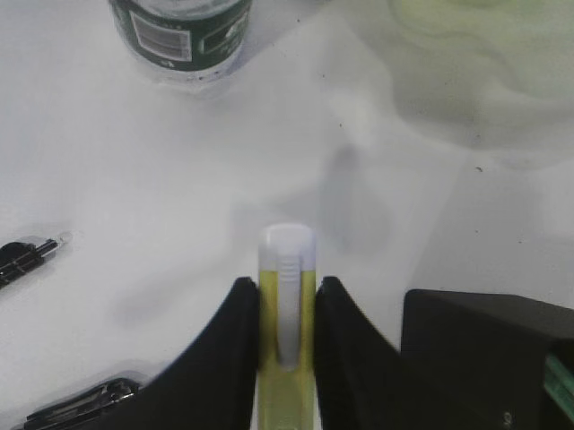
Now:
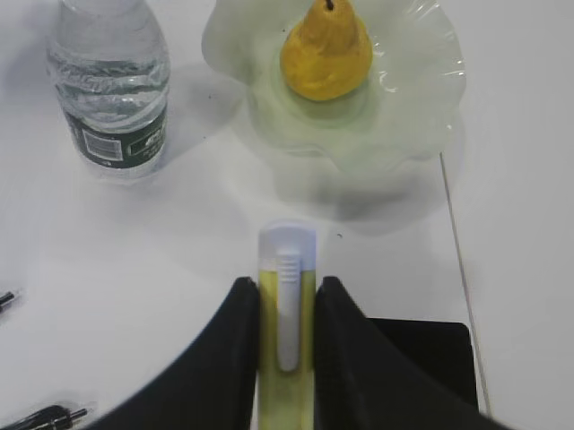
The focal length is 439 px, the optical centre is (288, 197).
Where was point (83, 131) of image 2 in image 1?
[132, 14]
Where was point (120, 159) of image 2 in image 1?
[188, 58]
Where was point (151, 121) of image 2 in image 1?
[236, 0]
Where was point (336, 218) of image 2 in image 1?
[479, 144]
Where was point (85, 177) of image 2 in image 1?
[138, 79]
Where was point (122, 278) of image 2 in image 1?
[194, 222]
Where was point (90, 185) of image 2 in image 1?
[144, 91]
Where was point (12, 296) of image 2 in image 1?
[55, 243]
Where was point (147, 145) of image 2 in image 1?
[227, 37]
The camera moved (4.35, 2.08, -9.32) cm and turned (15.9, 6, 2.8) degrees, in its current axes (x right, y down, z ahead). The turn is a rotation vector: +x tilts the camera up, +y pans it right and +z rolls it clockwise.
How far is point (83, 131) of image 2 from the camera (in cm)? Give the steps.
Match in image 1: (132, 14)
Lens distortion: small
Corrected for the turn = (132, 14) rotated by (-15.9, -6, -2.8) degrees = (85, 149)
Shift in y = 149 − 131 = 18 px
Pixels from centre = 149 − 197 = -48 px
Depth = (focal length × move down − pixels from centre × move ahead) / shift = (439 × 2.08 − (-48) × (-9.32)) / 18 = (913.12 − 447.36) / 18 = 465.76 / 18 = 25.9 cm
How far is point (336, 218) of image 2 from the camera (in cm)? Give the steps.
Match in image 1: (479, 144)
Lens distortion: small
Corrected for the turn = (479, 144) rotated by (-15.9, -6, -2.8) degrees = (427, 258)
Shift in x = 427 − 336 = 91 px
Pixels from centre = 427 − 288 = 139 px
Depth = (focal length × move right − pixels from centre × move ahead) / shift = (439 × 4.35 − 139 × (-9.32)) / 91 = (1909.65 − (-1295.48)) / 91 = 3205.13 / 91 = 35.2 cm
